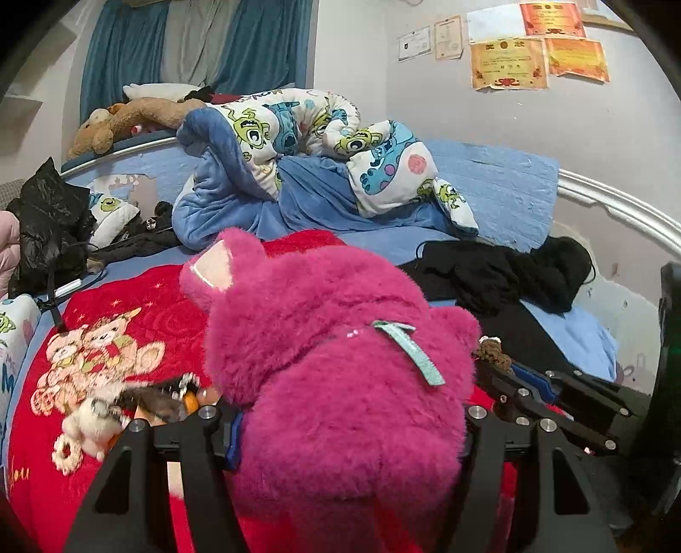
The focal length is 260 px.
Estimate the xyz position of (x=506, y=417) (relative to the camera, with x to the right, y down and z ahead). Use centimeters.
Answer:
(8.9, 6.8, 10.8)

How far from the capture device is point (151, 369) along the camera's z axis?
0.334 metres

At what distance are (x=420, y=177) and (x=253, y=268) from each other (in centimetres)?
96.8

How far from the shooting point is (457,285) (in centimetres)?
54.2

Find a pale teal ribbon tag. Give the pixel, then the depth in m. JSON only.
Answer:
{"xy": [408, 351], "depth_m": 0.074}

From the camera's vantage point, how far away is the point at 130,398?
22.3cm

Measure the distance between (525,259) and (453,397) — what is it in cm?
60.6

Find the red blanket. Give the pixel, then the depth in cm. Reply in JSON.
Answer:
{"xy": [140, 306], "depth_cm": 49.5}

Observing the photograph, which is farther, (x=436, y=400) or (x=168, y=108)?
(x=168, y=108)

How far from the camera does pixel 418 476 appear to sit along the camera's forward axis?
0.174 ft

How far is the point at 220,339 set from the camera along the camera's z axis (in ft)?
0.247

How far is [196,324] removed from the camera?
17.84 inches

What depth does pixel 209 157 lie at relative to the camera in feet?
2.419

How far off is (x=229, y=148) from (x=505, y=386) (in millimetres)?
910

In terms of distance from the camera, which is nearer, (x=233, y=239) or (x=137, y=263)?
(x=233, y=239)

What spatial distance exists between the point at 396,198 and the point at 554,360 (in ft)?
2.590

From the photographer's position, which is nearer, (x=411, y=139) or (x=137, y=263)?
(x=137, y=263)

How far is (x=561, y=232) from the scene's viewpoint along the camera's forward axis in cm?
63.6

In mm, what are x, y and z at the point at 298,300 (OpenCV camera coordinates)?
(-13, 3, 82)

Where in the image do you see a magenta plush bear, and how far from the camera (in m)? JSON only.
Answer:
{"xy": [336, 374], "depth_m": 0.070}
